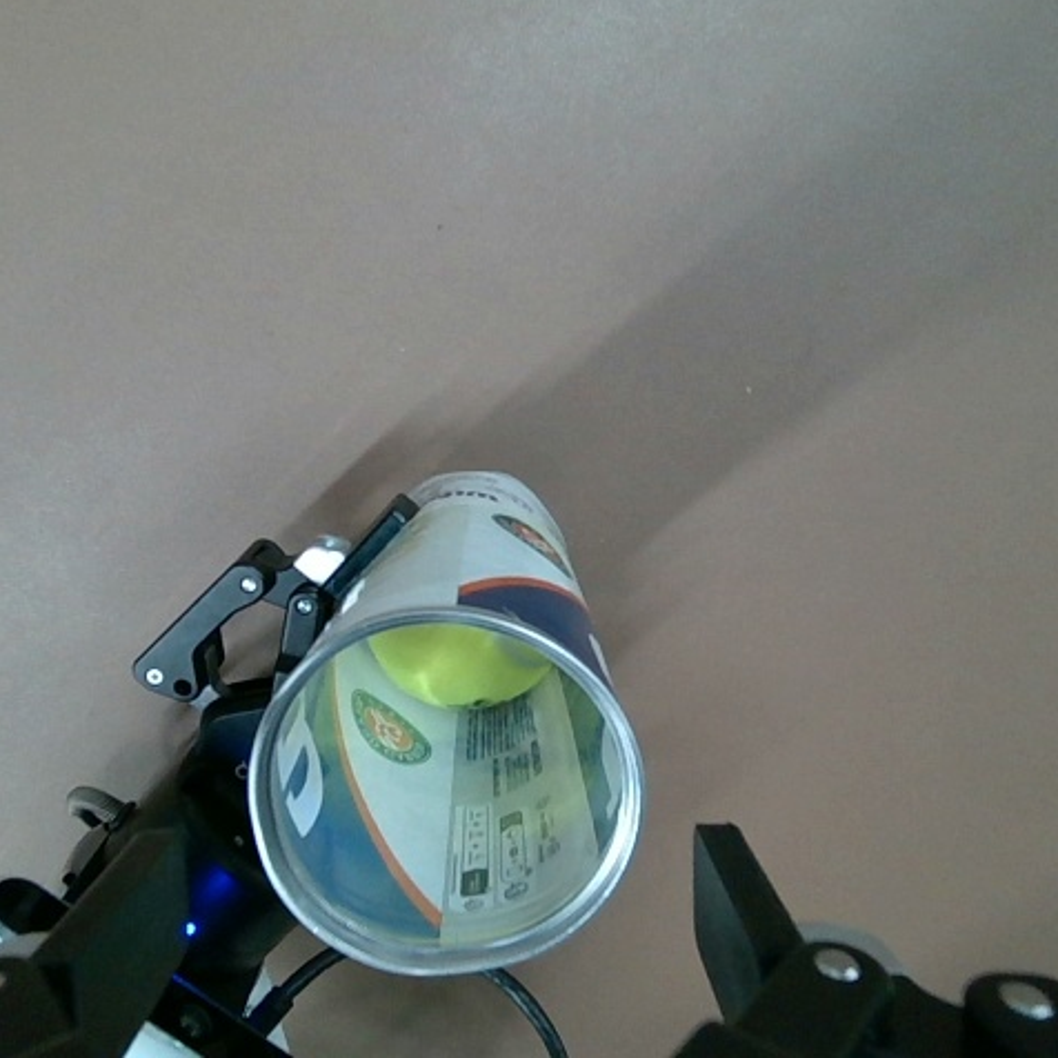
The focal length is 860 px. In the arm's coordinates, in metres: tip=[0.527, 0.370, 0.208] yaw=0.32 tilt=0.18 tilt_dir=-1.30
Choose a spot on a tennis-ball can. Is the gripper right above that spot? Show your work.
Tennis-ball can: at (445, 781)
Going straight down, the gripper lands at: (458, 652)
Error right in the picture: about -0.004 m
Error up in the picture: about -0.024 m
Picture right, in the arm's axes = (cos(yaw), sin(yaw)) = (cos(0.32), sin(0.32)) = (0.949, 0.315)
Picture up, in the arm's axes = (-sin(yaw), cos(yaw)) = (-0.315, 0.949)
Move = error right * picture right + error up * picture up = -0.004 * (0.949, 0.315) + (-0.024) * (-0.315, 0.949) = (0.004, -0.024) m
Target = tip + move = (0.527, 0.370) + (0.004, -0.024) = (0.531, 0.346) m
Distance to move = sqrt(0.004^2 + (-0.024)^2) = 0.024 m
Lined up (within 0.02 m)? 0.024 >= 0.02, so no
